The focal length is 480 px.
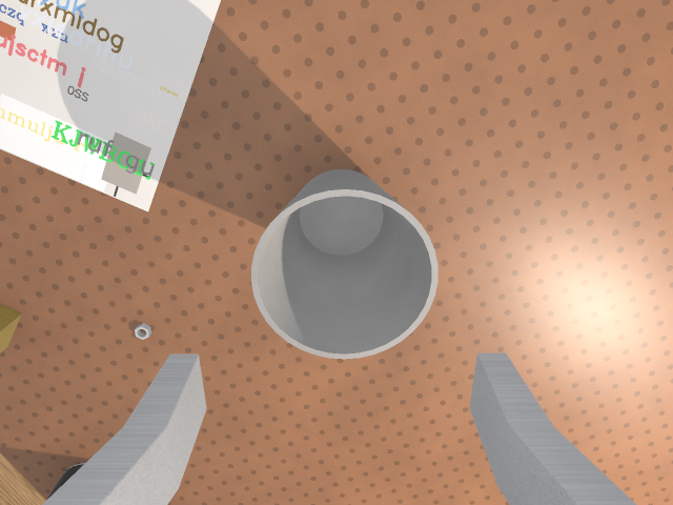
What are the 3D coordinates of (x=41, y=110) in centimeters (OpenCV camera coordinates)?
(-17.8, -8.5, 28.7)

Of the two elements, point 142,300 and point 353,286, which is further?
point 142,300

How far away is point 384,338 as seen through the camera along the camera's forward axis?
0.780 feet

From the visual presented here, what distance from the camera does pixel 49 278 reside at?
329mm

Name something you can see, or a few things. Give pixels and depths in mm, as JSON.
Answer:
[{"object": "nut", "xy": [142, 335], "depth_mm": 344}, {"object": "cup", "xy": [344, 268], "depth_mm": 305}]

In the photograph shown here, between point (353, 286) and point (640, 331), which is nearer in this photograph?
point (353, 286)

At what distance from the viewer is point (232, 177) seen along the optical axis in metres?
0.303

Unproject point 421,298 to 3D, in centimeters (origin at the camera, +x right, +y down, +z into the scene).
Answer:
(4.1, 2.2, 23.1)

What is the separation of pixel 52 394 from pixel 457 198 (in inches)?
13.23

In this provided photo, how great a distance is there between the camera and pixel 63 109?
0.940ft

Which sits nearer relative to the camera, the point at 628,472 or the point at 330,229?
the point at 330,229

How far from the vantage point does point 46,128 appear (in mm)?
291

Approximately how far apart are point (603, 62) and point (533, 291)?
0.497ft

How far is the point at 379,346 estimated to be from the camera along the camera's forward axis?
23.4cm

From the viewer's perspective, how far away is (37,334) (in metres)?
0.346

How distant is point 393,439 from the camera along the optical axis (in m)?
0.385

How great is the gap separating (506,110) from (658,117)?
3.71 inches

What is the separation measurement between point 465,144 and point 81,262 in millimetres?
267
